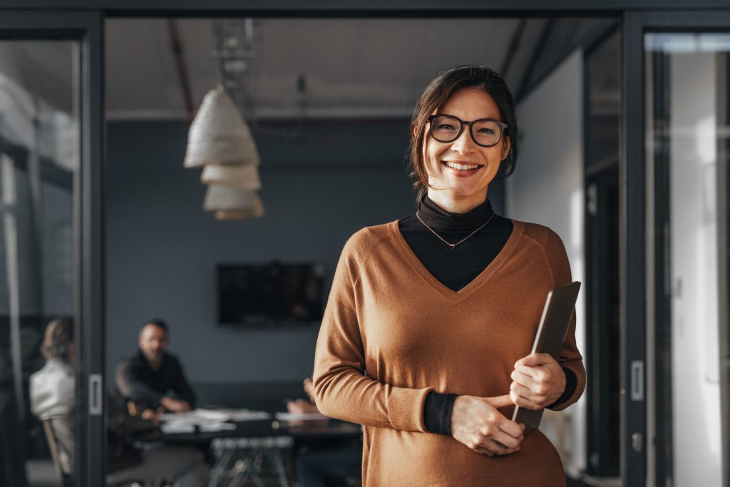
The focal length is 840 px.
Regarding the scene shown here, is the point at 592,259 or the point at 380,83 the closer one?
the point at 592,259

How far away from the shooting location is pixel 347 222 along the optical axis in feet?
29.4

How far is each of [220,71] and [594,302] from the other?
3626mm

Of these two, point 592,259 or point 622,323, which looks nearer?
point 622,323

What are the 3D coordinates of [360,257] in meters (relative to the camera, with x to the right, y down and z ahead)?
(-0.01, 0.03, 1.61)

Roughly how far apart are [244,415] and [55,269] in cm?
258

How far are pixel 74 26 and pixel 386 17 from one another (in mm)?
931

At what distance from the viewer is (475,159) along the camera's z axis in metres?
1.54

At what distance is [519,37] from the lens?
762cm

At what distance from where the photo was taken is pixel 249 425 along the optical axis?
4.62 metres

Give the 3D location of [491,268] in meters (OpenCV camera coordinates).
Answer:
(0.24, 0.05, 1.56)

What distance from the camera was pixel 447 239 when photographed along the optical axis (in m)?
1.60

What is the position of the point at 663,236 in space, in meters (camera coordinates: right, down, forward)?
(0.95, -0.02, 2.68)

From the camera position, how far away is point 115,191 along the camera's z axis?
28.8 feet

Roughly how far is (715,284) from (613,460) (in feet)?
11.9

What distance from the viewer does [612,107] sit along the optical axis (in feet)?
19.7

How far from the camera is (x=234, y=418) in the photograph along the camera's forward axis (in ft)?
15.9

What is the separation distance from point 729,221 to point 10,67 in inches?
93.8

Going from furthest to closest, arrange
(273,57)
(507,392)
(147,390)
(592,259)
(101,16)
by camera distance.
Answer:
(273,57), (592,259), (147,390), (101,16), (507,392)

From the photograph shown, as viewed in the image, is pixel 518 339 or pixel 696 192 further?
pixel 696 192

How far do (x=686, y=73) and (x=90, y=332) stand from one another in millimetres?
2045

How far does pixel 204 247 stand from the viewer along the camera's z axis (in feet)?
29.1

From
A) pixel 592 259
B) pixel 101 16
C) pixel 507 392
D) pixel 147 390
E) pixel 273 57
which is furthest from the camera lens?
pixel 273 57
